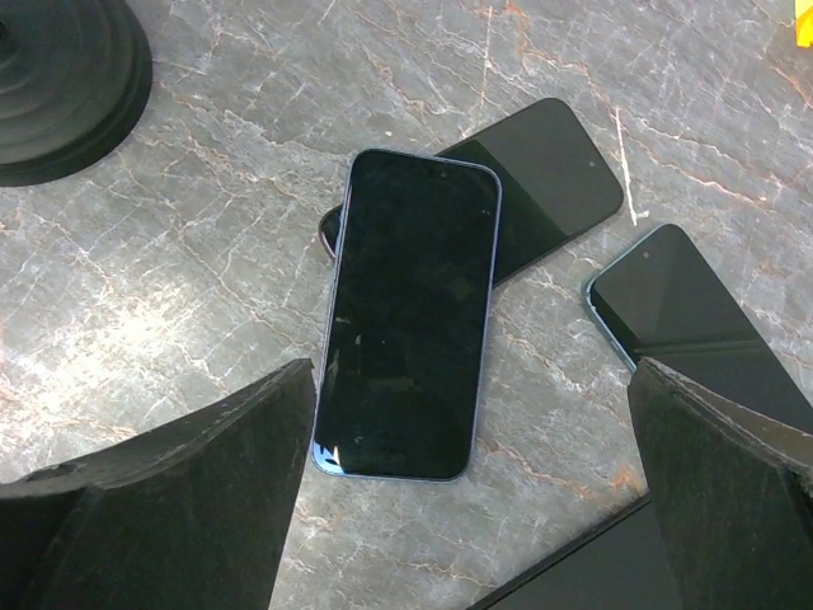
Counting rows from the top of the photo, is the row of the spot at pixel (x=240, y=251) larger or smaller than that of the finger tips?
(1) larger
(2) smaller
(2)

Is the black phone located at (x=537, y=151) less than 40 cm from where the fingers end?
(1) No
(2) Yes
(2)

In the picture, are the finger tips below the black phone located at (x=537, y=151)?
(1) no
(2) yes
(2)

